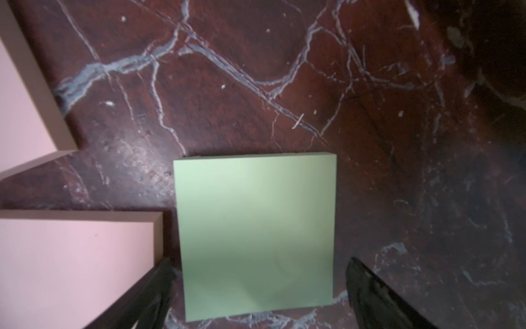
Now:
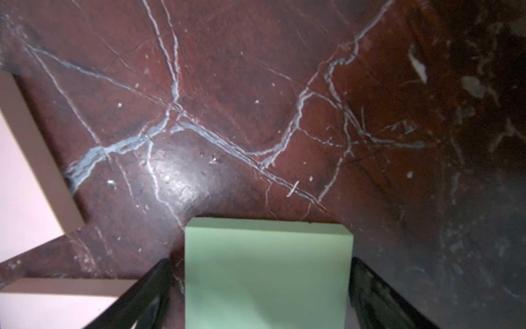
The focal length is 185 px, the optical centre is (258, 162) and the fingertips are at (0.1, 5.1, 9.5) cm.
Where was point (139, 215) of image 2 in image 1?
[140, 142]
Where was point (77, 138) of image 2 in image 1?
[72, 51]
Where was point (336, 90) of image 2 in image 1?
[341, 26]
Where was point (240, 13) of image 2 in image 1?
out of view
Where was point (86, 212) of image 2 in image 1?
[80, 136]
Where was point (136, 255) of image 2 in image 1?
[137, 186]
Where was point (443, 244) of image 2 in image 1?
[424, 179]
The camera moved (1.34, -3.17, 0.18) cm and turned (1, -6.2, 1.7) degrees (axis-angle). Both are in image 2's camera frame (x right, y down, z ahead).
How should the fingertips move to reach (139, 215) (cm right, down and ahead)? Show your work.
In image 1: (140, 142)
Lens distortion: small
Corrected for the turn = (140, 142) rotated by (-1, 6.2, -1.7) degrees = (166, 149)
Disparity in y = 149 - 215 = -66 px
Pixels from centre = 149 - 162 = -13 px
Depth = (focal length × move down - pixels from centre × move ahead) / disparity = (185 × (-3.17) - (-13) × 0.18) / (-66) = (-586.45 - (-2.34)) / (-66) = -584.11 / (-66) = 8.9 cm
Right of the camera = (x - centre x) × depth / focal length = (139 - 258) × 8.9 / 185 = -5.7 cm
Down from the camera = (y - centre y) × depth / focal length = (215 - 162) × 8.9 / 185 = 2.5 cm
From the fingertips = (right, down, depth) - fingertips = (-5.7, 2.5, 8.9) - (0.1, 5.1, 9.5) = (-5.8, -2.6, -0.6) cm
Is that point where the fingertips would close? no
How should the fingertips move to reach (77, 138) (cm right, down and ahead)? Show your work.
In image 1: (72, 51)
Lens distortion: small, but non-square pixels can throw off triangulation
Depth by eye ≈ 9.1 cm
Right of the camera = (x - centre x) × depth / focal length = (77 - 258) × 9.1 / 185 = -8.9 cm
Down from the camera = (y - centre y) × depth / focal length = (138 - 162) × 9.1 / 185 = -1.2 cm
From the fingertips = (right, down, depth) - fingertips = (-8.9, -1.2, 9.1) - (0.1, 5.1, 9.5) = (-9.0, -6.3, -0.4) cm
Is that point where the fingertips would close? no
